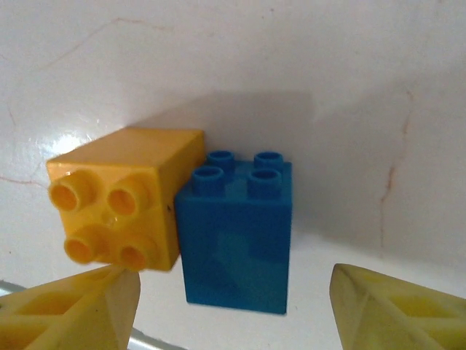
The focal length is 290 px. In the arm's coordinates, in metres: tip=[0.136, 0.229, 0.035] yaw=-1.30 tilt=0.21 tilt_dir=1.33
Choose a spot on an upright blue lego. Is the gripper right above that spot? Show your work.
Upright blue lego: pixel (237, 233)
Going straight down, the gripper lands at: (235, 277)
Offset right in the image ≈ 0.002 m
Offset up in the image ≈ 0.022 m
Image right, in the arm's axes = (cos(yaw), sin(yaw)) = (cos(-1.30), sin(-1.30)) = (0.267, -0.964)
Image up, in the arm's axes = (-sin(yaw), cos(yaw)) = (0.964, 0.267)
Move = offset right × image right + offset up × image up = 0.002 × (0.267, -0.964) + 0.022 × (0.964, 0.267) = (0.022, 0.004) m
Goal = tip + move = (0.136, 0.229) + (0.022, 0.004) = (0.158, 0.233) m
Length of the move = √(0.022² + 0.004²) = 0.022 m
Lined up (within 0.02 m)? 0.022 ≥ 0.02, so no
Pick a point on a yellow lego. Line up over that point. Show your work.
Yellow lego: pixel (120, 208)
Going straight down, the gripper lands at: (235, 277)
Offset right in the image ≈ -0.027 m
Offset up in the image ≈ 0.031 m
Image right, in the arm's axes = (cos(yaw), sin(yaw)) = (cos(-1.30), sin(-1.30)) = (0.267, -0.964)
Image up, in the arm's axes = (-sin(yaw), cos(yaw)) = (0.964, 0.267)
Move = offset right × image right + offset up × image up = -0.027 × (0.267, -0.964) + 0.031 × (0.964, 0.267) = (0.023, 0.034) m
Goal = tip + move = (0.136, 0.229) + (0.023, 0.034) = (0.159, 0.263) m
Length of the move = √(0.023² + 0.034²) = 0.041 m
Lined up before moving (within 0.02 m)? 0.041 ≥ 0.02, so no
